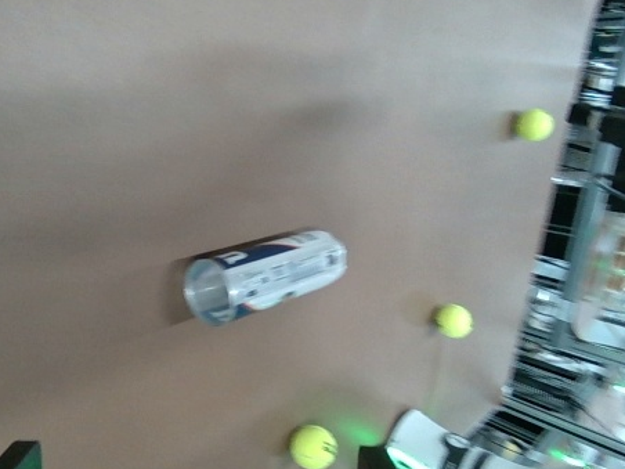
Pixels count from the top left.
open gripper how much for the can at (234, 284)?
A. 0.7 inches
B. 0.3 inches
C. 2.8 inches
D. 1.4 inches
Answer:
C.
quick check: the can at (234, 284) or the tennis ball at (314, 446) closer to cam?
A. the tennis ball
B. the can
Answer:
B.
